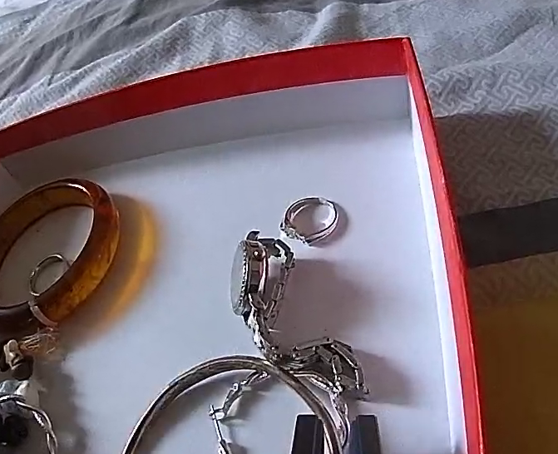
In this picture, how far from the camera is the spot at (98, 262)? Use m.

Around 0.186 metres.

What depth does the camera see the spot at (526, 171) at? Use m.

0.168 metres, roughly.

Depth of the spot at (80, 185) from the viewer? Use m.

Somewhere near 0.214 metres.

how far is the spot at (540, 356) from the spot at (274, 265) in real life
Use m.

My estimate is 0.084 metres.

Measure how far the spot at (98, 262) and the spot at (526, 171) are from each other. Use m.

About 0.161 metres apart.

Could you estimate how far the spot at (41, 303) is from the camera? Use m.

It's about 0.175 metres away.

